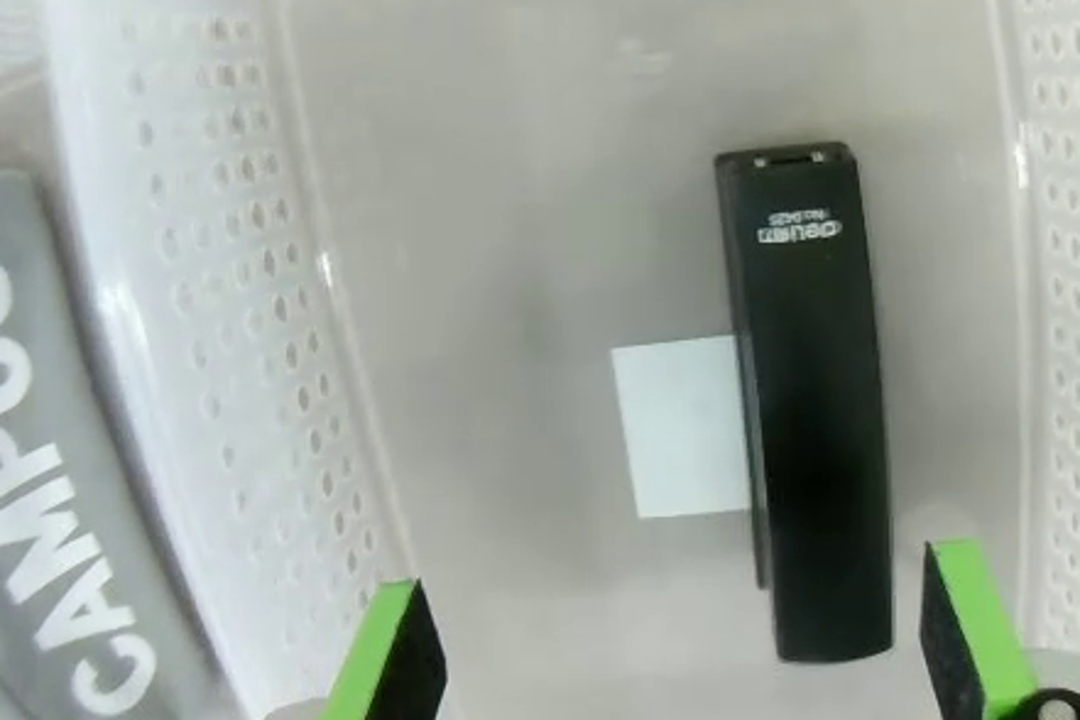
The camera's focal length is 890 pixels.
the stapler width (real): 3.0 cm
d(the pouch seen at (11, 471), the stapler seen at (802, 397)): 21.9 cm
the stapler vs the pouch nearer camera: the stapler
